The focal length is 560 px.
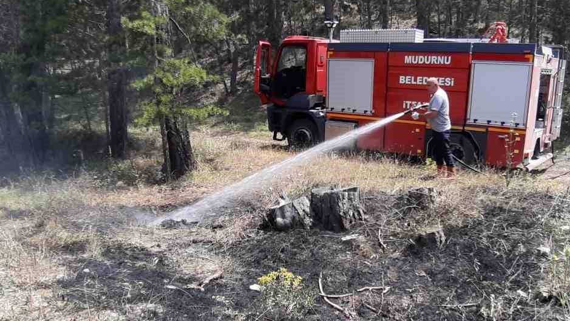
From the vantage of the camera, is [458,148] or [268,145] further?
[268,145]

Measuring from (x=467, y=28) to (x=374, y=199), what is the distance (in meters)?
21.6

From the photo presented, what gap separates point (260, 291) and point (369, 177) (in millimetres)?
4594

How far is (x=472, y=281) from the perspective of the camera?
16.5 ft

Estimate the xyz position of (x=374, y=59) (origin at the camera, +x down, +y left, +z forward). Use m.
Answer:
(-2.25, -2.02, 12.53)

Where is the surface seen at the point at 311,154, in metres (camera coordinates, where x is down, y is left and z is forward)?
(-0.12, -0.61, 12.42)

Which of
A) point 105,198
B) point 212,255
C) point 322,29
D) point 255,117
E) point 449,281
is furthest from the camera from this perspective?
point 322,29

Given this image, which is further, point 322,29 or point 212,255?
point 322,29

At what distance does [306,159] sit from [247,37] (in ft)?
60.8

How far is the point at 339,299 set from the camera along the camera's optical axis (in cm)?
510

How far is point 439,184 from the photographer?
8162 millimetres

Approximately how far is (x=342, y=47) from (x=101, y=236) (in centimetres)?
766

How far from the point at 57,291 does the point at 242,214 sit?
110 inches

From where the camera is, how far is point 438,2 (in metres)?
26.3

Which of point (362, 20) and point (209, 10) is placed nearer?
point (209, 10)

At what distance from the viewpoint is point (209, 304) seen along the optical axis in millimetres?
5200

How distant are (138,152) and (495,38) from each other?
10.3 m

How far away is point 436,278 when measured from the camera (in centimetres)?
527

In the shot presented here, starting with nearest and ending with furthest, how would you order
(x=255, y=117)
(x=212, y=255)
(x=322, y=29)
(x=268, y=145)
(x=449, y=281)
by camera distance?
(x=449, y=281) → (x=212, y=255) → (x=268, y=145) → (x=255, y=117) → (x=322, y=29)

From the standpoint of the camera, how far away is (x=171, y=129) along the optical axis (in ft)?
39.6

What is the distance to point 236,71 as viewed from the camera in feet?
97.1

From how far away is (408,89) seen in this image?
12023mm

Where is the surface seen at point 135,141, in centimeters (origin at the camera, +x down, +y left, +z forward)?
(-54, 445, 1744)
